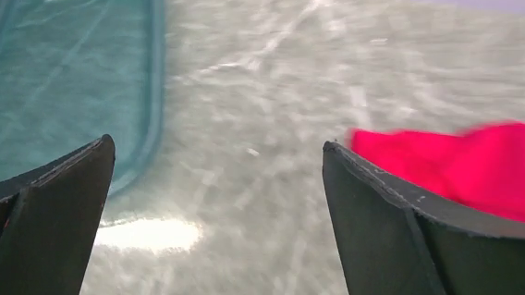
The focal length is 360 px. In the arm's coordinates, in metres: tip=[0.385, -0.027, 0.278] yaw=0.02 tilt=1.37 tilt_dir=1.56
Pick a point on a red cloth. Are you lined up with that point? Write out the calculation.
Red cloth: pixel (476, 167)
Going straight down, the gripper lands at: (190, 237)
Gap right in the image ≈ 0.313 m
Gap up in the image ≈ 0.075 m
Image right, in the arm's axes = (cos(yaw), sin(yaw)) = (cos(0.02), sin(0.02)) = (1.000, 0.020)
Image up, in the arm's axes = (-sin(yaw), cos(yaw)) = (-0.020, 1.000)
Move = gap right × image right + gap up × image up = 0.313 × (1.000, 0.020) + 0.075 × (-0.020, 1.000) = (0.311, 0.081) m
Target = tip + move = (0.385, -0.027) + (0.311, 0.081) = (0.696, 0.054) m
Distance to move = √(0.311² + 0.081²) = 0.321 m
Lined up (within 0.02 m)? 0.321 ≥ 0.02, so no
